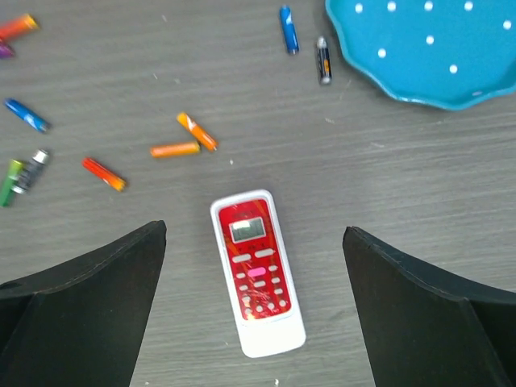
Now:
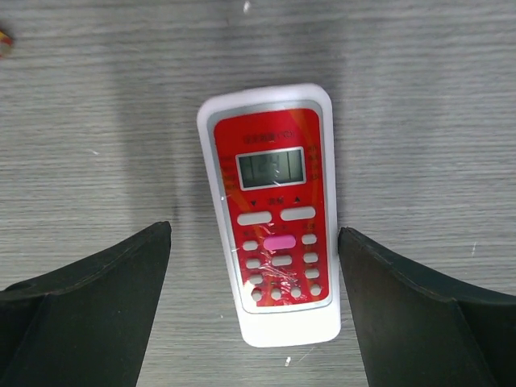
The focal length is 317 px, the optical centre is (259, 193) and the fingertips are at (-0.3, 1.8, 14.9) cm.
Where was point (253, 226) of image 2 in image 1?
[241, 263]
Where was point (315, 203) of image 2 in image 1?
[272, 246]
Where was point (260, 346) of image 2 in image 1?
[253, 357]
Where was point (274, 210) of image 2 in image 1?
[251, 252]
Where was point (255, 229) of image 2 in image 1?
[242, 265]
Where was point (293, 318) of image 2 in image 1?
[273, 326]
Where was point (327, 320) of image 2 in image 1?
[295, 326]
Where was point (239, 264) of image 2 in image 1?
[235, 289]
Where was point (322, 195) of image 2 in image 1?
[275, 241]
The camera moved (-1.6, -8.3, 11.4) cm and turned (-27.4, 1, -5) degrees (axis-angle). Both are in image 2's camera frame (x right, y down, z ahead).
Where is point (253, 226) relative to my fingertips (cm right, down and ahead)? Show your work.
Same point in image 1: (241, 263)
Lens distortion: small
Without the rotation = (241, 263) rotated by (27.4, -1, 5) degrees = (236, 106)
Shift in y = 106 - 226 = -120 px
Pixels from centre = 106 - 193 = -87 px
Depth = (focal length * move down - pixels from centre * move ahead) / shift = (317 * (-8.3) - (-87) * 11.4) / (-120) = (-2631.1 - (-991.8)) / (-120) = -1639.3 / (-120) = 13.7 cm
Right of the camera = (x - centre x) * depth / focal length = (253 - 259) * 13.7 / 317 = -0.3 cm
Down from the camera = (y - centre y) * depth / focal length = (226 - 193) * 13.7 / 317 = 1.4 cm
From the fingertips = (right, down, depth) - fingertips = (-0.3, 1.4, 13.7) - (-0.3, 1.8, 14.9) = (0.0, -0.4, -1.2) cm
If I closed now, would that point be between the fingertips? maybe
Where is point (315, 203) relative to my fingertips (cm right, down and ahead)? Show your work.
Same point in image 1: (272, 246)
Lens distortion: small
Without the rotation = (272, 246) rotated by (27.4, -1, 5) degrees = (269, 92)
Shift in y = 92 - 203 = -111 px
Pixels from centre = 92 - 193 = -101 px
Depth = (focal length * move down - pixels from centre * move ahead) / shift = (317 * (-8.3) - (-101) * 11.4) / (-111) = (-2631.1 - (-1151.4)) / (-111) = -1479.7 / (-111) = 13.3 cm
Right of the camera = (x - centre x) * depth / focal length = (315 - 259) * 13.3 / 317 = 2.3 cm
Down from the camera = (y - centre y) * depth / focal length = (203 - 193) * 13.3 / 317 = 0.4 cm
From the fingertips = (right, down, depth) - fingertips = (2.3, 0.4, 13.3) - (-0.3, 1.8, 14.9) = (2.6, -1.4, -1.6) cm
If I closed now, would that point be between the fingertips? no
